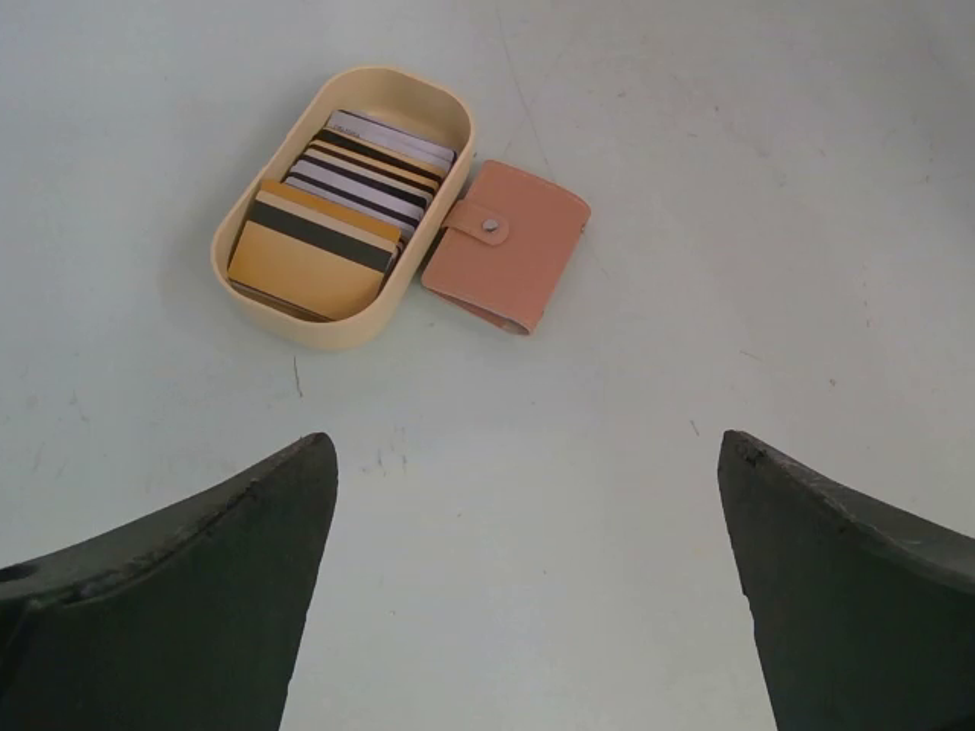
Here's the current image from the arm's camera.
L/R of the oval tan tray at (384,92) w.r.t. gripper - Left.
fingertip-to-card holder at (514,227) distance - 28.3 centimeters.
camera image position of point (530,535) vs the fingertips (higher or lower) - Lower.
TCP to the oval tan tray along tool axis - 33.9 centimeters.
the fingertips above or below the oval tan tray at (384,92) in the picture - Below.
